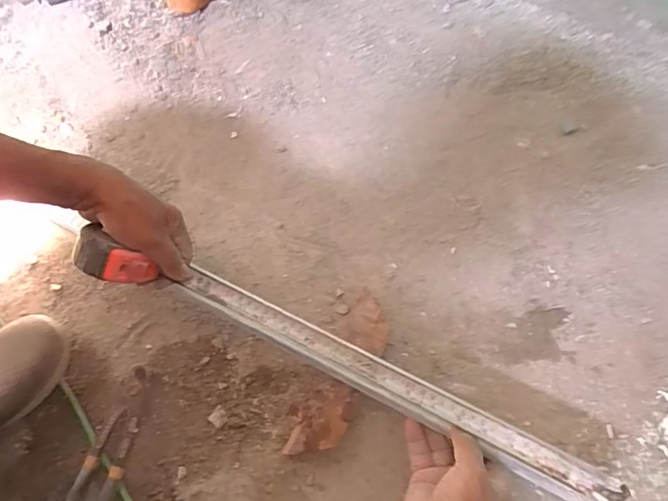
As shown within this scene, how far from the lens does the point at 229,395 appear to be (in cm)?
52.2

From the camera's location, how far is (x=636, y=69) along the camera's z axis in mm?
694

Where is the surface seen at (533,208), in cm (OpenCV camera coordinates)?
(25.7, -5.6, 62.3)

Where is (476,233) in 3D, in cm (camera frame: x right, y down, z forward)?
(17.9, -2.3, 60.7)

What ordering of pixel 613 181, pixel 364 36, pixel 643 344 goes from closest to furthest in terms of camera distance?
1. pixel 643 344
2. pixel 613 181
3. pixel 364 36

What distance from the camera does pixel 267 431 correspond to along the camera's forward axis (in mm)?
508

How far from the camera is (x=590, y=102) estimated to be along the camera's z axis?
2.219 feet

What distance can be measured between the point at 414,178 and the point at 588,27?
358 millimetres

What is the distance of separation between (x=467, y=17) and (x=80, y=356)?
723 millimetres

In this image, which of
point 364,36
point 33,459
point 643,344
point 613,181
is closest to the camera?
point 33,459

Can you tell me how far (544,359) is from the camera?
0.552 metres

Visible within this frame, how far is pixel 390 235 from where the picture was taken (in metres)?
0.602

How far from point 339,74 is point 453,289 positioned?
0.352 m

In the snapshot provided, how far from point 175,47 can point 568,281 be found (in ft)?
2.085

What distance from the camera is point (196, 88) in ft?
2.175

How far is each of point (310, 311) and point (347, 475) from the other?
0.182 meters

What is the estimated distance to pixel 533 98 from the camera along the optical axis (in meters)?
0.680

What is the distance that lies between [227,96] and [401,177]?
275mm

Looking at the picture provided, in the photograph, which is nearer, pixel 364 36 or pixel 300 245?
pixel 300 245

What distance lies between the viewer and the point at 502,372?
0.545 meters

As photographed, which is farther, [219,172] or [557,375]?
[219,172]

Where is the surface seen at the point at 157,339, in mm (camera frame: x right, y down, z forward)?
(-212, 106, 541)

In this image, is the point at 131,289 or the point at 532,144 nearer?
the point at 131,289
